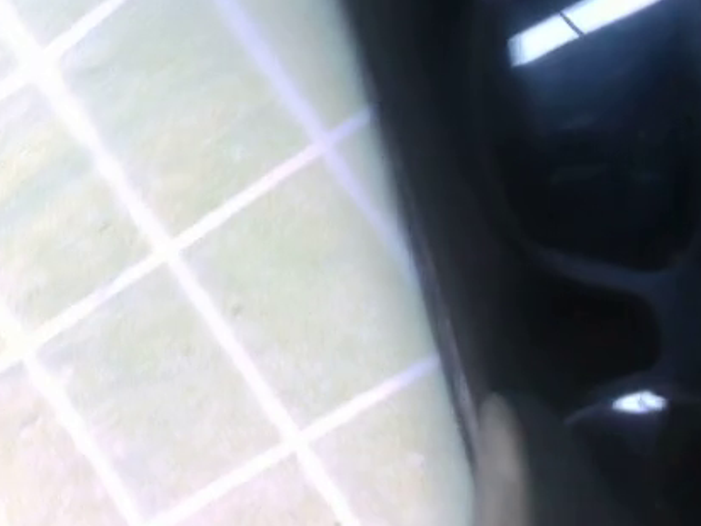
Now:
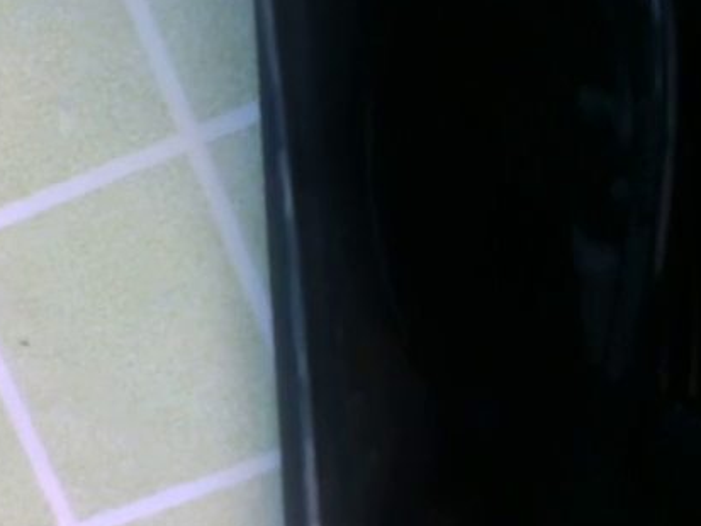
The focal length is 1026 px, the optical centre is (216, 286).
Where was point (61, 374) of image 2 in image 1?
[266, 326]
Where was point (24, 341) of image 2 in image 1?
[237, 309]
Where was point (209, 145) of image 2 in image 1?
[337, 145]
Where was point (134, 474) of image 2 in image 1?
[331, 389]
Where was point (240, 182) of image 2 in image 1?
[364, 165]
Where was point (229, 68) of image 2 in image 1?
[341, 89]
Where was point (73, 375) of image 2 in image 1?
[275, 326]
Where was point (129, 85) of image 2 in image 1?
[275, 116]
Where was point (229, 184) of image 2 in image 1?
[357, 168]
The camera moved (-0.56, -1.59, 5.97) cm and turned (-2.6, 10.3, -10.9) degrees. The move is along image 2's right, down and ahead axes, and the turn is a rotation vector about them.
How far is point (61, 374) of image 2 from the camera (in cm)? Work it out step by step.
Match in image 1: (266, 326)
Lens distortion: small
With the camera's turn undone = (266, 326) rotated by (2.6, -10.3, 10.9) degrees = (78, 271)
Shift in y = 271 - 374 = -103 px
Pixels from centre = 271 - 286 = -15 px
Depth = (focal length * move down - pixels from centre * move ahead) / shift = (1026 * (-1.59) - (-15) * 5.97) / (-103) = (-1631.34 - (-89.55)) / (-103) = -1541.79 / (-103) = 15.0 cm
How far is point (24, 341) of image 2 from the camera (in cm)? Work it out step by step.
Match in image 1: (237, 309)
Lens distortion: small
With the camera's turn undone = (237, 309) rotated by (2.6, -10.3, 10.9) degrees = (52, 248)
Shift in y = 248 - 341 = -93 px
Pixels from centre = 248 - 286 = -38 px
Depth = (focal length * move down - pixels from centre * move ahead) / shift = (1026 * (-1.59) - (-38) * 5.97) / (-93) = (-1631.34 - (-226.86)) / (-93) = -1404.48 / (-93) = 15.1 cm
